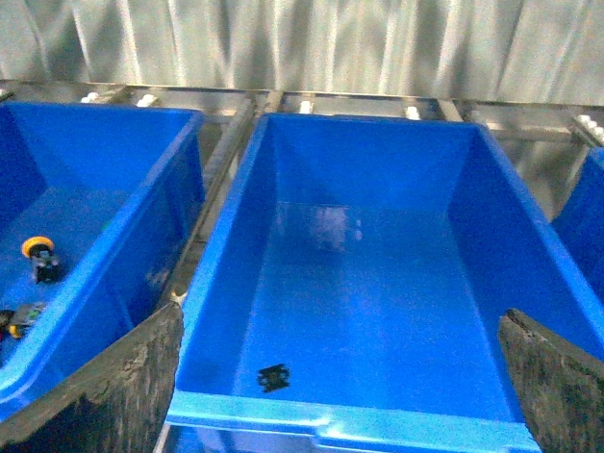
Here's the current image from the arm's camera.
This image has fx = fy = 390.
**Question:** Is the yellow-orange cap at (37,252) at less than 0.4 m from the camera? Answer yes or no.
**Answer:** no

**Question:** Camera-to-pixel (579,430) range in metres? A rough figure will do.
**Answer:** 0.07 m

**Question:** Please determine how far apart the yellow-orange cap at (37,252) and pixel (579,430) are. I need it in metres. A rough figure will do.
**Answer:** 0.66 m

